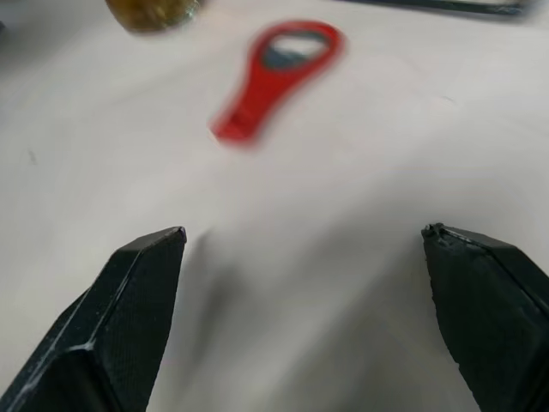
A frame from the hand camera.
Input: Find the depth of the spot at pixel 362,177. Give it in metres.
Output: 0.122 m.
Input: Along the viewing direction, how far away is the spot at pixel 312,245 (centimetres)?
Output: 11.2 cm.
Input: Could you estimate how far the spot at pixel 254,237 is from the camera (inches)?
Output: 4.6 in.
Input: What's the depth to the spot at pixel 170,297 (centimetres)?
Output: 8.7 cm.
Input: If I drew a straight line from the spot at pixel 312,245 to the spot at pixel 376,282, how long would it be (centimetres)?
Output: 2.3 cm.
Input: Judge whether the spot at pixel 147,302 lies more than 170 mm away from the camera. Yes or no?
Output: No.
